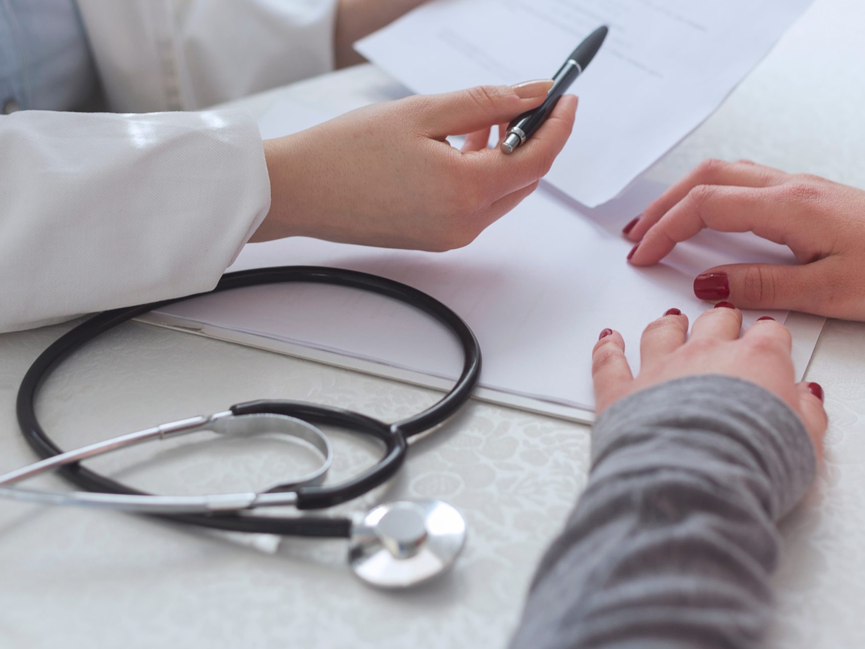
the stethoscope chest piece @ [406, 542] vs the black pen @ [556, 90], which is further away The farther one is the black pen.
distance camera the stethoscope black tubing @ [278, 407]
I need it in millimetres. Maybe 665mm.
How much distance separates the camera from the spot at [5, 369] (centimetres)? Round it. 73cm or so.
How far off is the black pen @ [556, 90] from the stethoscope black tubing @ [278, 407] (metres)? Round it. roughly 0.29m
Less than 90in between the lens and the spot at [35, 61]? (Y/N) Y
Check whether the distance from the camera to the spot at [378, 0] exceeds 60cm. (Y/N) Y
